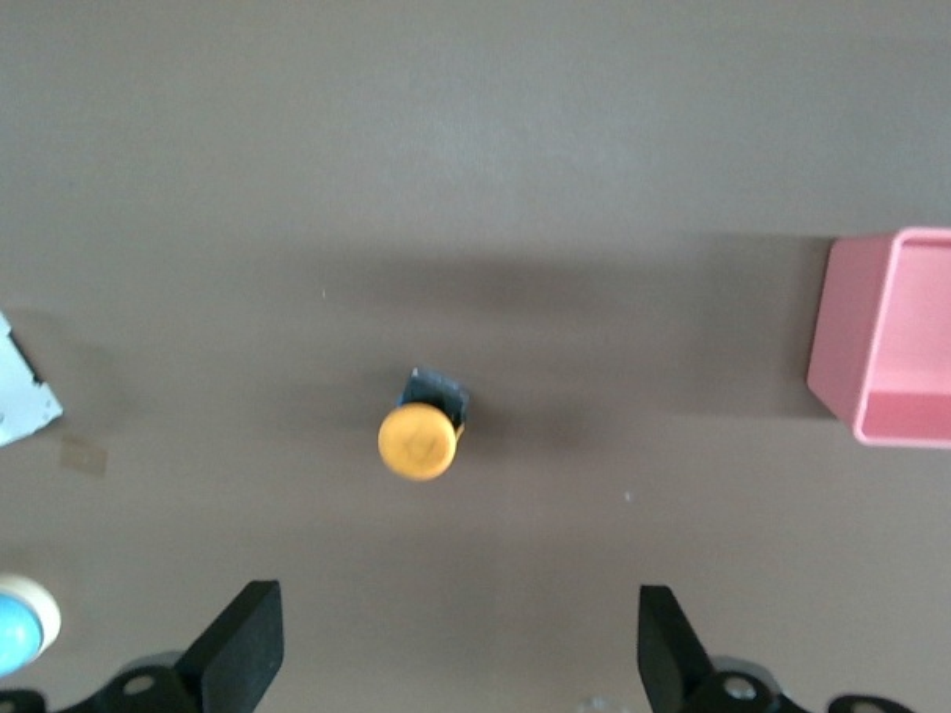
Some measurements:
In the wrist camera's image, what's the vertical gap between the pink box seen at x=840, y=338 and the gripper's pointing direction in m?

up: 0.062

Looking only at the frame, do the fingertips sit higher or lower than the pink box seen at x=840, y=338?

lower

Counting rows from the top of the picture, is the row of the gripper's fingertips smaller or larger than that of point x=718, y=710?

smaller

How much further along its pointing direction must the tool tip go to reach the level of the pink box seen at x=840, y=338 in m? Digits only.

0.176

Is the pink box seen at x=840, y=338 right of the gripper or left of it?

right

